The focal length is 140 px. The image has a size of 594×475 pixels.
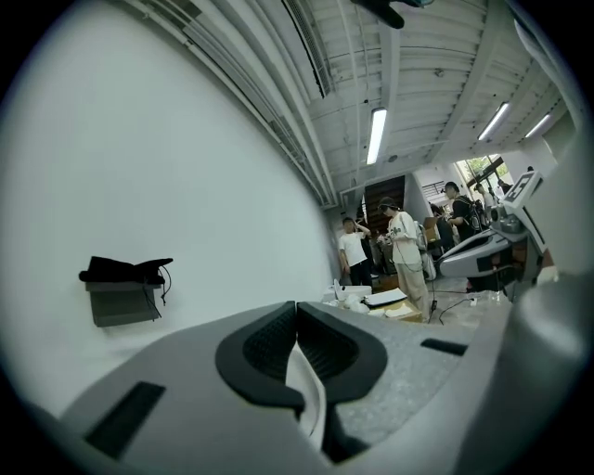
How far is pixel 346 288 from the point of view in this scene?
228.0 centimetres

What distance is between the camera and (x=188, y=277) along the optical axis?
0.378 meters

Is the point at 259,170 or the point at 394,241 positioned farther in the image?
the point at 394,241

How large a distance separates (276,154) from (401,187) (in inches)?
158.11

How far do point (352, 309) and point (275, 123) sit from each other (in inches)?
80.36

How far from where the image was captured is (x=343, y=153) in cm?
237.7

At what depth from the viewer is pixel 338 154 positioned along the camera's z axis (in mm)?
2388

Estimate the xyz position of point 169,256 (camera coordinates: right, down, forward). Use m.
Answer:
(-0.380, 0.066, 0.337)

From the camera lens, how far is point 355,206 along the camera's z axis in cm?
443.5

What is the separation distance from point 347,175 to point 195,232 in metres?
3.437

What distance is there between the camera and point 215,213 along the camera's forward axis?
55.7 cm

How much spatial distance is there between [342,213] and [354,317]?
492.7 centimetres

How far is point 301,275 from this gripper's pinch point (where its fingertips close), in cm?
117.1

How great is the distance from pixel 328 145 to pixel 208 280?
2.563 m

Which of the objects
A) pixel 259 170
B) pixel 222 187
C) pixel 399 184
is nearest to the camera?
pixel 222 187

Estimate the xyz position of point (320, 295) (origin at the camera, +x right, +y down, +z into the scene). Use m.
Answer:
(0.311, 0.739, 1.605)

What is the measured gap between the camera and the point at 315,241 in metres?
2.082

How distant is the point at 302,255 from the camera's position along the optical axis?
139.5cm

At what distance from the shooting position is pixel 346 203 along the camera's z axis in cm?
423.8

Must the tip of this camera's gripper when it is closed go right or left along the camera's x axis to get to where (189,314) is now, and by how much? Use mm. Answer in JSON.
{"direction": "left", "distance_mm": 333}

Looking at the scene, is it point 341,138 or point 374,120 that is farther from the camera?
point 341,138

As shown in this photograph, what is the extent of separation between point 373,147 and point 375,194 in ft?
7.739

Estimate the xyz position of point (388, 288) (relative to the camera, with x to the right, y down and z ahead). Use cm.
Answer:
(210.7, 120.7, 270.8)

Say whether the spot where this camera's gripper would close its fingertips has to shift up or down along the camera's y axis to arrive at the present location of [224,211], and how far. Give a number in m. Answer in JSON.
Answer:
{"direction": "up", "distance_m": 0.159}

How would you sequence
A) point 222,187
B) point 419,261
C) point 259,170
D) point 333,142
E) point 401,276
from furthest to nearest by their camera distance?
point 333,142 → point 401,276 → point 419,261 → point 259,170 → point 222,187

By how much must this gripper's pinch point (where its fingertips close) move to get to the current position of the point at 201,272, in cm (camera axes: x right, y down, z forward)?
(-33.2, 7.8, 31.7)

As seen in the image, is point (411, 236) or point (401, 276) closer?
point (411, 236)
